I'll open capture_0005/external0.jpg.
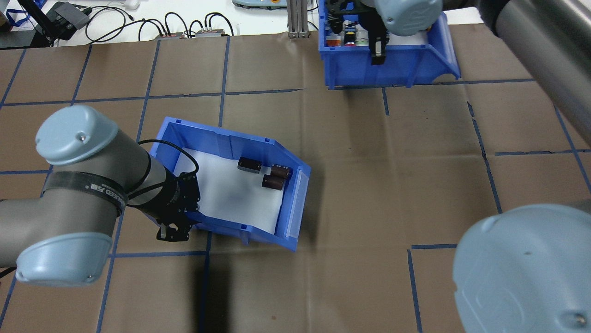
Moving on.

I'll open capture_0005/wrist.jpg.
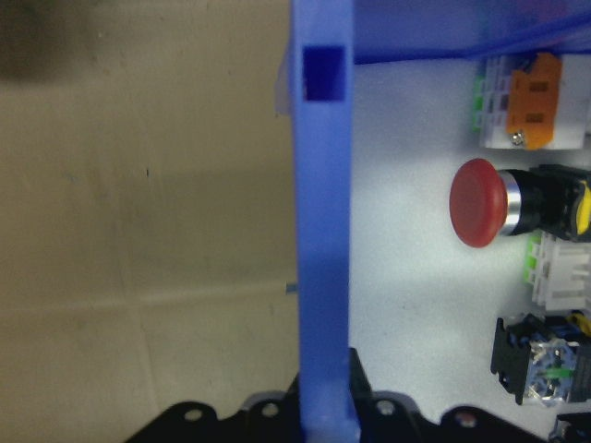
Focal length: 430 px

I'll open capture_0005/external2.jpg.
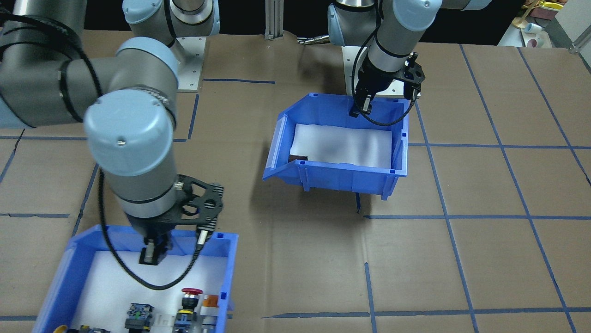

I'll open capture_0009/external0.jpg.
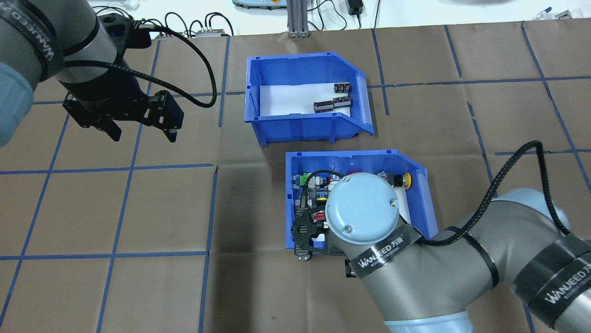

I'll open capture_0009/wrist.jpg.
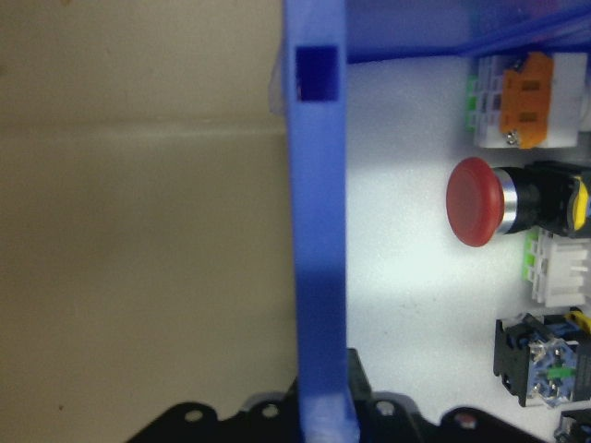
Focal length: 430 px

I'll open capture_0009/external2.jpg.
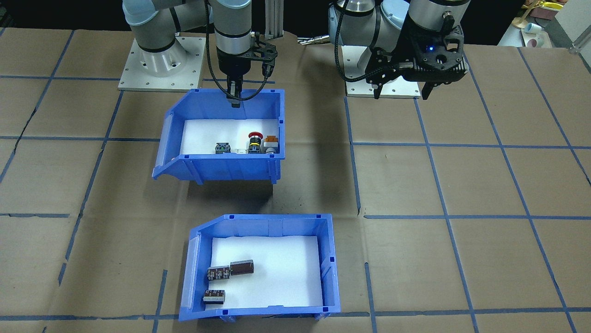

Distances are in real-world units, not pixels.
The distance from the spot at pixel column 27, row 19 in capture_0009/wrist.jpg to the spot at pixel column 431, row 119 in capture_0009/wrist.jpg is 24 cm.
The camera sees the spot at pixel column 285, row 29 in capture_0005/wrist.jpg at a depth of 32 cm.
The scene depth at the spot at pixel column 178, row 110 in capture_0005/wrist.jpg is 33 cm.
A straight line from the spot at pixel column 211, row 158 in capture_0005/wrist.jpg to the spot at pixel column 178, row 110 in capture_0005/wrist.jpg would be 4 cm long.
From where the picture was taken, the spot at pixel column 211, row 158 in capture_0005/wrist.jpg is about 34 cm away.
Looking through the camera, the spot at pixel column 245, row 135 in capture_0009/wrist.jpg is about 27 cm away.
